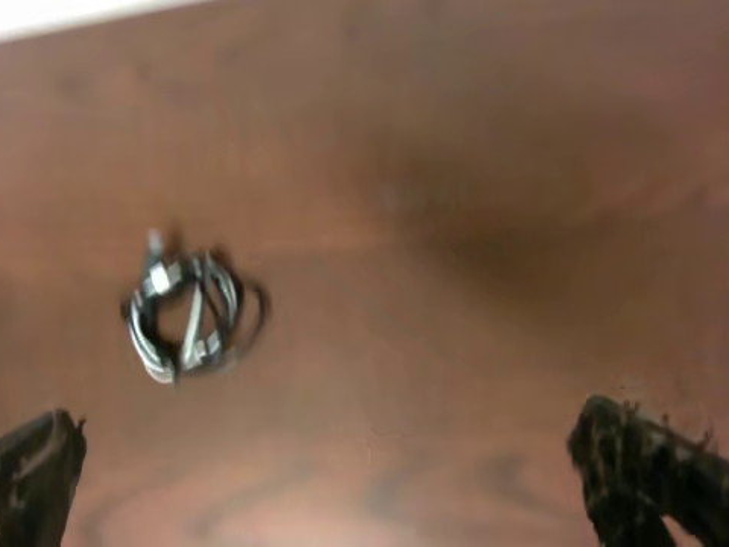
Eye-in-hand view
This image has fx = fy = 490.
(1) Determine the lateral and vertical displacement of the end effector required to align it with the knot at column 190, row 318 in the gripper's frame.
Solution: Move the gripper 0.114 metres to the left and 0.154 metres down.
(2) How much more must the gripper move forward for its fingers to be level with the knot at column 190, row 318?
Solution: 0.317 metres ahead.
